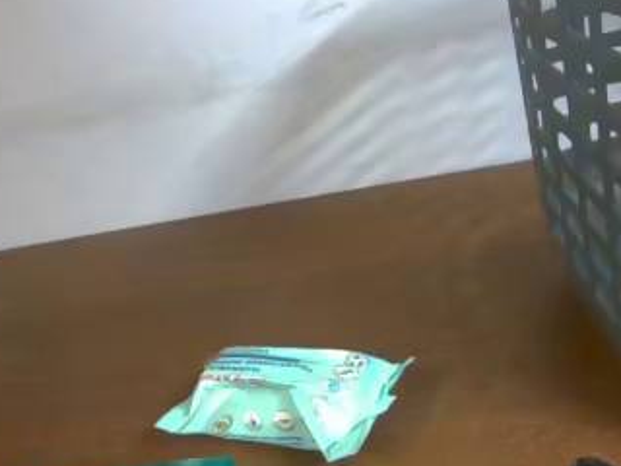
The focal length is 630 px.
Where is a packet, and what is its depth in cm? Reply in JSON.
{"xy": [299, 399], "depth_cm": 31.5}
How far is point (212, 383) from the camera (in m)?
0.354
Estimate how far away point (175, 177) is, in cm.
65.0
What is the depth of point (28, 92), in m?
0.624
